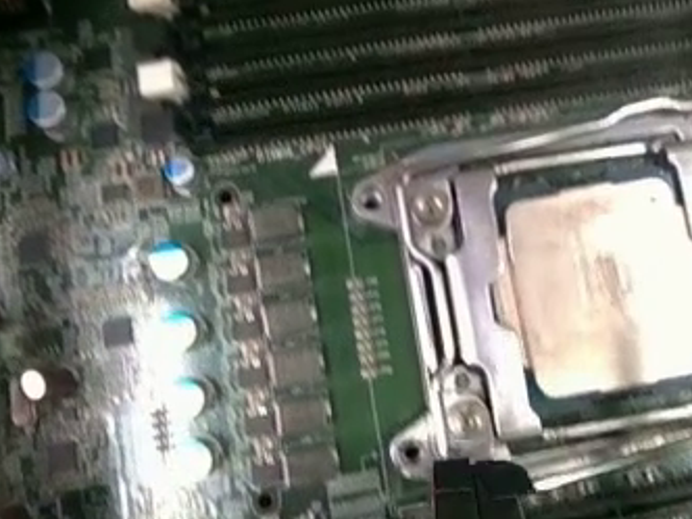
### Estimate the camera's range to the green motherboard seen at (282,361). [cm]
Around 17.8 cm.

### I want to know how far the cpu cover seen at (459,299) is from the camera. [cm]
Maybe 17.9 cm.

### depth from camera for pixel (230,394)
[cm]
I'd say 18.4 cm.

